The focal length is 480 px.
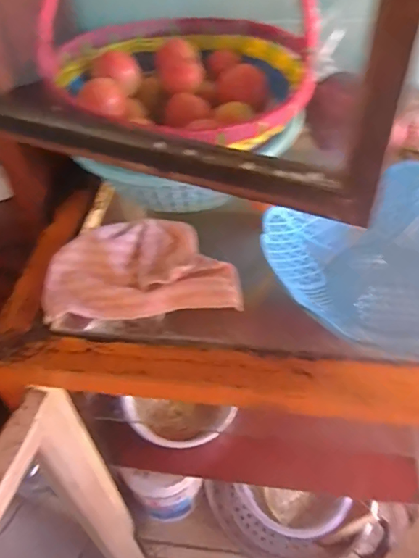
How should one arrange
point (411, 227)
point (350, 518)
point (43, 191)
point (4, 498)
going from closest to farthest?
point (4, 498) < point (411, 227) < point (43, 191) < point (350, 518)

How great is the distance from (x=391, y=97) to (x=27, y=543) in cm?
143.1

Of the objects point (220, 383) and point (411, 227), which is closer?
point (220, 383)

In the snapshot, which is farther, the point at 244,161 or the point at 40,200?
the point at 40,200

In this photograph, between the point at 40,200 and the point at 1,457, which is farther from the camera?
the point at 40,200

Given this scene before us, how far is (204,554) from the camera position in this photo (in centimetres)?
107.9

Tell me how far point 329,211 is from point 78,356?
11.68 inches

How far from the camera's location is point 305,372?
49.8 centimetres

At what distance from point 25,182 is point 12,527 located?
1115 mm

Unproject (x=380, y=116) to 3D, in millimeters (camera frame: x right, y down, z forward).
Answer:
(122, -116, 332)

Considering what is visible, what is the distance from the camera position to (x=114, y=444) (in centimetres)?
92.4

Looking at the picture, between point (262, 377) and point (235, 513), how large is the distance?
28.20 inches

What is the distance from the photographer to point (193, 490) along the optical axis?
3.374ft

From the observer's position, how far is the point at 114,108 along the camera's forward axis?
0.58 metres

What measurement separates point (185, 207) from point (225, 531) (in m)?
0.79

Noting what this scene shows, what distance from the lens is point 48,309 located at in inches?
21.60

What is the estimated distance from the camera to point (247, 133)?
49.7cm

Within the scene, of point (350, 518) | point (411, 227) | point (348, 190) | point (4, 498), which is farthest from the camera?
point (350, 518)

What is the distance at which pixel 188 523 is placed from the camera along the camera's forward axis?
42.49 inches

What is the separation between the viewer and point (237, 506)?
1.09m

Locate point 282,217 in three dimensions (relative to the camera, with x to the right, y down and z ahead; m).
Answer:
(0.086, -0.073, 0.561)

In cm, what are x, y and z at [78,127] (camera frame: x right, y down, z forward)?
(-12.8, -14.8, 45.1)

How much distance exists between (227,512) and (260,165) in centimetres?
90.9
